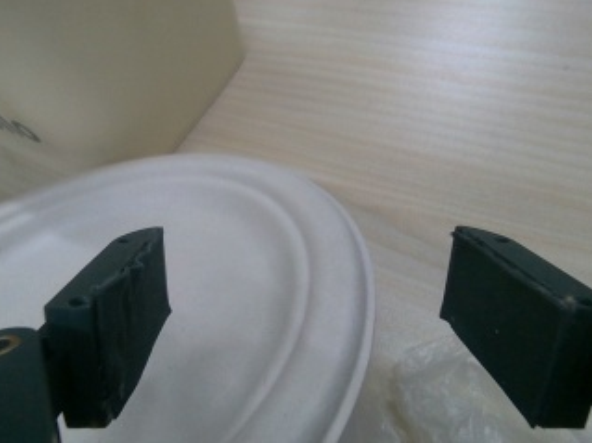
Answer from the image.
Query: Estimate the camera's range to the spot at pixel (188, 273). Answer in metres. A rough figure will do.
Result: Depth: 0.18 metres.
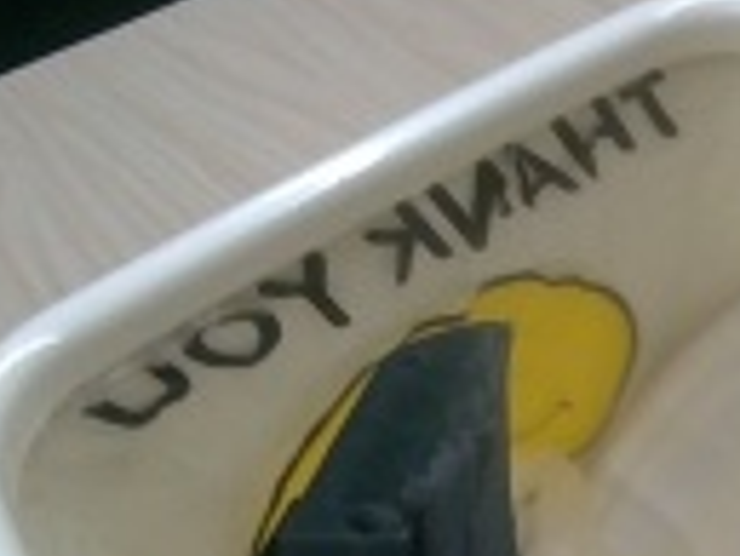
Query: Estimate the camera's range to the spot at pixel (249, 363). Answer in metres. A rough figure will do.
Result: Depth: 0.21 metres.
